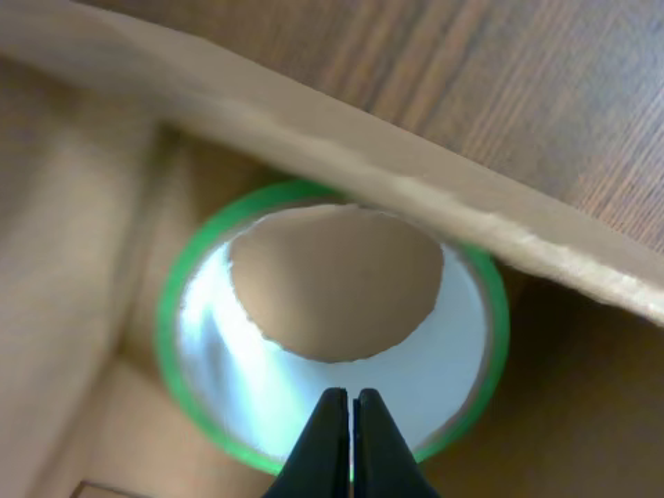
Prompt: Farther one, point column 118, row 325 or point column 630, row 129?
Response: Point column 118, row 325.

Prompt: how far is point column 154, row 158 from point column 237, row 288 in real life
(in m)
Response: 0.052m.

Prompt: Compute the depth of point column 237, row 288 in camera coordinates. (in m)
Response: 0.165m.

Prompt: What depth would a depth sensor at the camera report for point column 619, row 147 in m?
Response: 0.143m.

